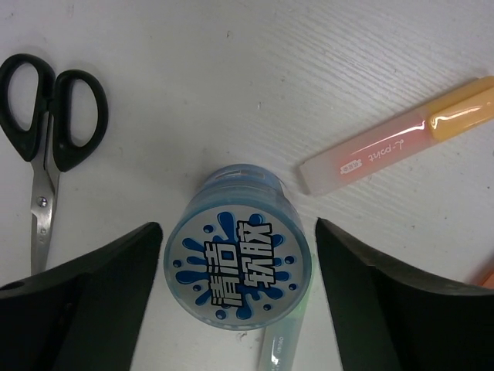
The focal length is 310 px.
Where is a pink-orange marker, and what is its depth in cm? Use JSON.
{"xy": [450, 115], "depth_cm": 16.3}
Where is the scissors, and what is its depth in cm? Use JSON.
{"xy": [45, 146], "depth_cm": 18.1}
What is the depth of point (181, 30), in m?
0.167
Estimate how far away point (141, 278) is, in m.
0.123
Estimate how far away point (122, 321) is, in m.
0.104
